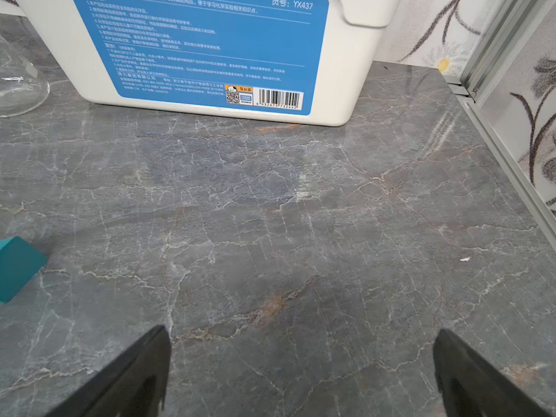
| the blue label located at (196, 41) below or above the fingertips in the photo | Above. |
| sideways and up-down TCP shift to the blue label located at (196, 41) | Left 0.082 metres; up 0.097 metres. |
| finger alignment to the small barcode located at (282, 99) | Left 0.017 metres; up 0.053 metres. |
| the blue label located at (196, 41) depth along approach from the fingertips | 0.173 metres. |
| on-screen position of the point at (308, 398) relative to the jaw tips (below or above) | Below. |
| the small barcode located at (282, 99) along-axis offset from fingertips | 0.200 metres. |
